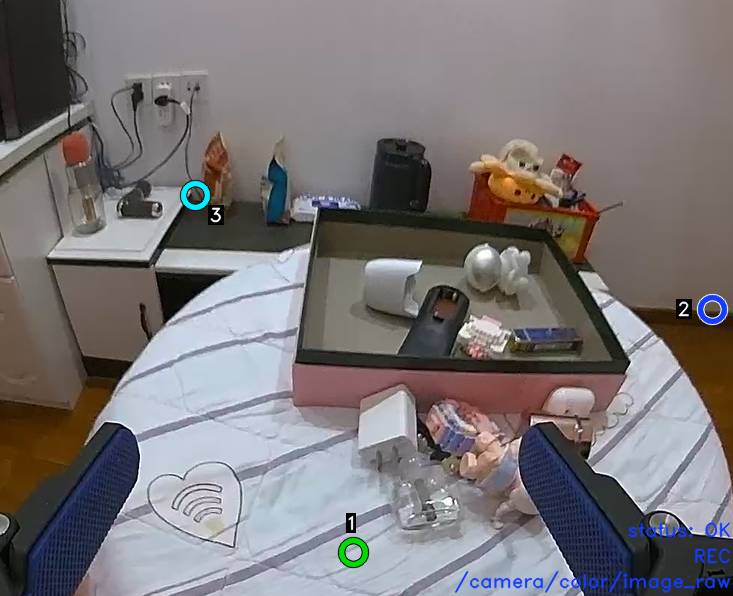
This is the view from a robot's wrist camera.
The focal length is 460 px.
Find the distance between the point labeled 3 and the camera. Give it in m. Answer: approximately 1.290 m
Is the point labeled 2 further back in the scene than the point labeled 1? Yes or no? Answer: yes
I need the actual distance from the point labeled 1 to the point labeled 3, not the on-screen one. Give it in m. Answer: approximately 1.239 m
